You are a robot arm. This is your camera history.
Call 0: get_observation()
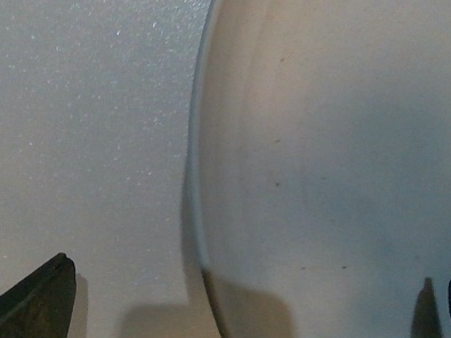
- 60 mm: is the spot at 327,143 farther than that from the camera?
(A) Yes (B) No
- A
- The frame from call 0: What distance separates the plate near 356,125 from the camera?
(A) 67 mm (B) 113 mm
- B
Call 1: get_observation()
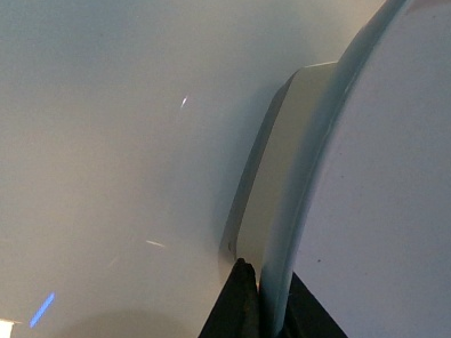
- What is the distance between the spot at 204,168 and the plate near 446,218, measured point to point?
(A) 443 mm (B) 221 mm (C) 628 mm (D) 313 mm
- D
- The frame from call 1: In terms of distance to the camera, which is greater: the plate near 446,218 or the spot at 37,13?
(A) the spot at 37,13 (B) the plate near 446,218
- A
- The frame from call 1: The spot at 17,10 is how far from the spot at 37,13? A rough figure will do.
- 14 mm.
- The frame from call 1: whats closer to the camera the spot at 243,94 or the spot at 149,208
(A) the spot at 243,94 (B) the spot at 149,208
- B
